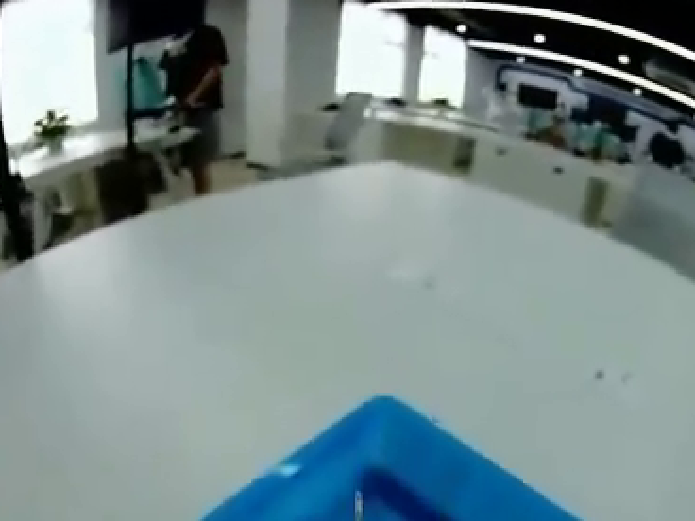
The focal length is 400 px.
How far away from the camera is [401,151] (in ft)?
10.584

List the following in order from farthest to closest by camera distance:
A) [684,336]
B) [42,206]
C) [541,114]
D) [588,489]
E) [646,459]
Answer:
[541,114] > [42,206] > [684,336] > [646,459] > [588,489]

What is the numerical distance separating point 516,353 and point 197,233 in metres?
0.434

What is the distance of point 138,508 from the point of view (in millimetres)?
170

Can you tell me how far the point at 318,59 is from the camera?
371.1 centimetres

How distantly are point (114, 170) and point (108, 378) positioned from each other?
2.393 metres

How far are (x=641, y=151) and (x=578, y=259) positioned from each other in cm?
476.3

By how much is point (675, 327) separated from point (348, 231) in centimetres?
48.4

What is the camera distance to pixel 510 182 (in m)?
2.357

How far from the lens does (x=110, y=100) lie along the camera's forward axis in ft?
11.144

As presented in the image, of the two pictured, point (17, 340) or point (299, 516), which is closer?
point (299, 516)

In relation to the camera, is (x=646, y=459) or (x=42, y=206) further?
(x=42, y=206)

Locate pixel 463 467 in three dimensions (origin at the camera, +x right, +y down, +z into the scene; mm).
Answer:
(56, 95, 165)

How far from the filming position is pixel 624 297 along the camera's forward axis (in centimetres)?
47.1

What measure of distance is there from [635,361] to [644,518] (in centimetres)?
20.3

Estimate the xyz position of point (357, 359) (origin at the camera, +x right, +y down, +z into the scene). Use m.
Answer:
(0.008, 0.077, 0.306)

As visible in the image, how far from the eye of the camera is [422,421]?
18.0cm

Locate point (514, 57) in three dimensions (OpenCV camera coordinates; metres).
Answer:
(2.439, -3.248, 5.198)

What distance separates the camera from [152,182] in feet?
6.625

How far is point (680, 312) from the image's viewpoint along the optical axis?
1.515ft

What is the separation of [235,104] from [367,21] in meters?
1.944

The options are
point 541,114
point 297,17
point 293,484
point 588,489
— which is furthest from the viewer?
point 541,114

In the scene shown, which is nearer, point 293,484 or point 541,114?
point 293,484
